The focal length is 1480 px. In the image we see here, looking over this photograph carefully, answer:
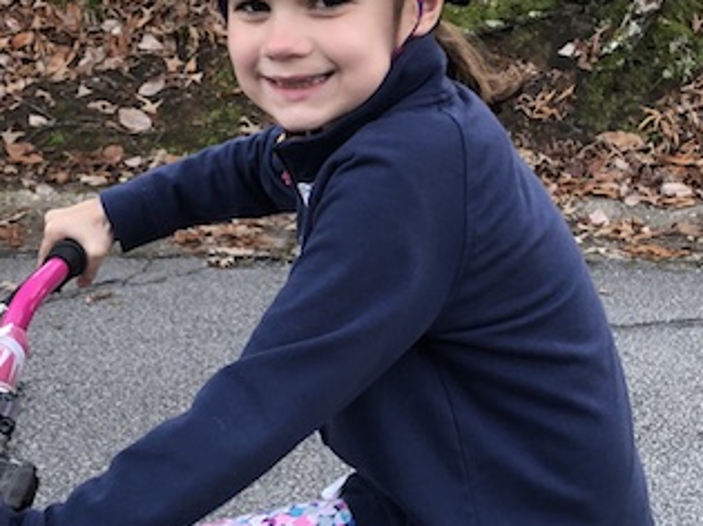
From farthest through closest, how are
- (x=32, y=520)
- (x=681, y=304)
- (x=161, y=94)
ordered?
(x=161, y=94)
(x=681, y=304)
(x=32, y=520)

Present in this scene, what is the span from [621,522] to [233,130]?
5316 millimetres

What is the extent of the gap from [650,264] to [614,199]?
0.70 metres

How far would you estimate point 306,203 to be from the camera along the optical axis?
5.97ft

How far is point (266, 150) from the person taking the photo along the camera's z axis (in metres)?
2.18

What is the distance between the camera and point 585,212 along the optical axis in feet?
21.0

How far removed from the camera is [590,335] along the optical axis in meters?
1.83

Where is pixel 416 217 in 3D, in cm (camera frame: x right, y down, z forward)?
(7, -5, 165)

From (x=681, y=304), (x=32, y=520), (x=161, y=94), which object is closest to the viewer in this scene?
(x=32, y=520)

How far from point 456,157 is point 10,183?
17.0 ft

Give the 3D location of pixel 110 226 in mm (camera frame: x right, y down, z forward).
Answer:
(-355, -54, 2198)

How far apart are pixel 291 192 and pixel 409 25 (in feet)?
1.40

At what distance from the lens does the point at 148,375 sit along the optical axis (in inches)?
183

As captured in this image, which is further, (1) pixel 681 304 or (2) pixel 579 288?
(1) pixel 681 304

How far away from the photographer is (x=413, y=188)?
165 centimetres

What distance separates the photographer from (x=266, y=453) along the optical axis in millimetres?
1611

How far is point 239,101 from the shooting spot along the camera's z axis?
284 inches

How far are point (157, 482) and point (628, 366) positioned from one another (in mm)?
3394

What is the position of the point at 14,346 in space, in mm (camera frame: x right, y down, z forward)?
(-405, 101, 1794)

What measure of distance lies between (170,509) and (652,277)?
436 centimetres

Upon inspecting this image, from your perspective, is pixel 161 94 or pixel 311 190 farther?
pixel 161 94

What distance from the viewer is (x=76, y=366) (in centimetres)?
475
